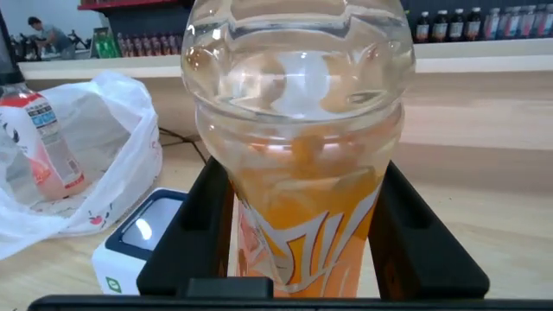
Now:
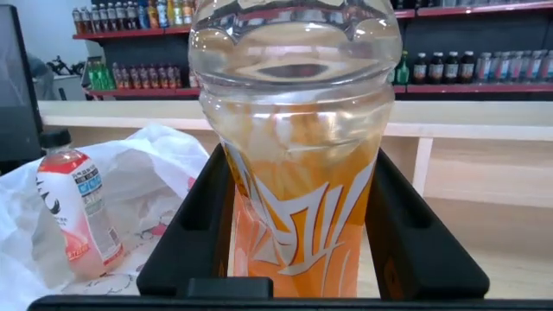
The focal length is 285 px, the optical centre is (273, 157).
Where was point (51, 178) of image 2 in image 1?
[7, 111]
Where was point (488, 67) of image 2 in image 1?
[496, 25]
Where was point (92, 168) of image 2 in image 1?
[45, 104]
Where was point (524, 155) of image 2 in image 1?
[448, 94]
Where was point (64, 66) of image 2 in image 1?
[79, 41]
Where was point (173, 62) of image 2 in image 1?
[174, 31]
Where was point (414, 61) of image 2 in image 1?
[416, 21]
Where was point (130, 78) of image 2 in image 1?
[135, 48]
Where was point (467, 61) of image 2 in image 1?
[474, 19]
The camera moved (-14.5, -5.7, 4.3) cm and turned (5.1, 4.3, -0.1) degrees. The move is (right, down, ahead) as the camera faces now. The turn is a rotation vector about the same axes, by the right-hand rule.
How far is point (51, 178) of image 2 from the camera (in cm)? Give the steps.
Same point in image 1: (7, 111)
Lens distortion: small
Corrected for the turn = (7, 111) rotated by (-5.1, -4.3, 0.1) degrees = (-33, 134)
Disparity in x = -33 - 51 = -84 px
Pixels from centre = -33 - 273 = -306 px
Depth = (focal length * move right - pixels from centre * move ahead) / disparity = (285 * (-14.5) - (-306) * 4.3) / (-84) = (-4132.5 - (-1315.8)) / (-84) = -2816.7 / (-84) = 33.5 cm
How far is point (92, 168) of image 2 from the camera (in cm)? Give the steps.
Same point in image 1: (45, 104)
Lens distortion: small
Corrected for the turn = (45, 104) rotated by (-5.1, -4.3, 0.1) degrees = (11, 127)
Disparity in x = 11 - 92 = -81 px
Pixels from centre = 11 - 273 = -262 px
Depth = (focal length * move right - pixels from centre * move ahead) / disparity = (285 * (-14.5) - (-262) * 4.3) / (-81) = (-4132.5 - (-1126.6)) / (-81) = -3005.9 / (-81) = 37.1 cm
